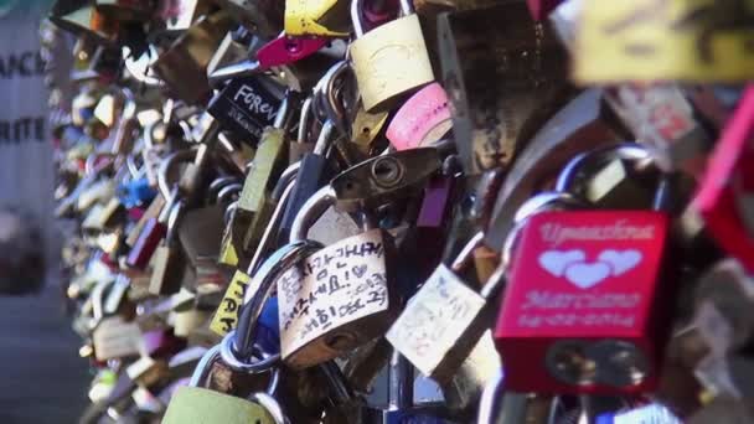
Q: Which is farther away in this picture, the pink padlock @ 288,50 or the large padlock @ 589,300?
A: It's the pink padlock.
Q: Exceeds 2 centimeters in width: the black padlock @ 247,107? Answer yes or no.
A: Yes
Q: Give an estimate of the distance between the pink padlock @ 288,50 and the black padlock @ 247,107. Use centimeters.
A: My estimate is 12.9 centimeters.
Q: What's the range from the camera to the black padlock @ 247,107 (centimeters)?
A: Maybe 98.9 centimeters.
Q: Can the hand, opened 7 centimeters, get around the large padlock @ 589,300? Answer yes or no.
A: Yes
